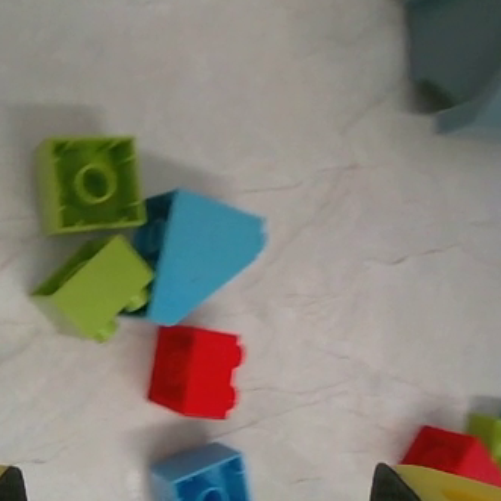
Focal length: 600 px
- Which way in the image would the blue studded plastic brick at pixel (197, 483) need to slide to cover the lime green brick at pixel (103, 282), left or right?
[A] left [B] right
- A
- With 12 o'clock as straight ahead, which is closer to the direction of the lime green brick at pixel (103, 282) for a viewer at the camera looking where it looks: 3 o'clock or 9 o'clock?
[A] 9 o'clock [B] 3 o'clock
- A
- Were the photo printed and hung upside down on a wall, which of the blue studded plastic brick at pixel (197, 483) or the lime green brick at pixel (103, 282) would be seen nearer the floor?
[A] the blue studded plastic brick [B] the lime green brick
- B
